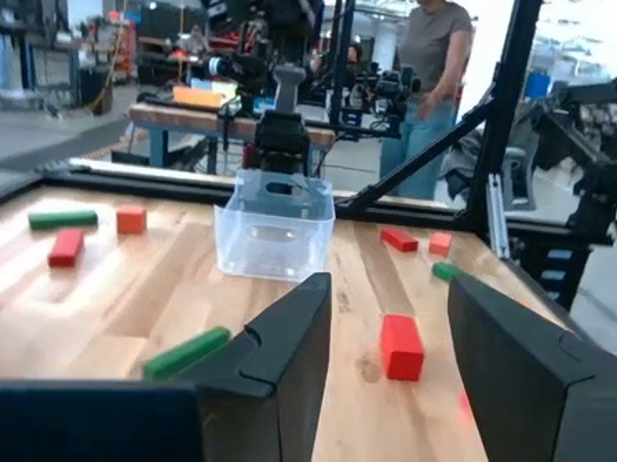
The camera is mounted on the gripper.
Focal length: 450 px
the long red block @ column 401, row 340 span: 6.1cm
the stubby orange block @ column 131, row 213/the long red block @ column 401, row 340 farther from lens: the stubby orange block
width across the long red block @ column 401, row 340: 3.8cm
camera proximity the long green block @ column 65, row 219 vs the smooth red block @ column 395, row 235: the long green block
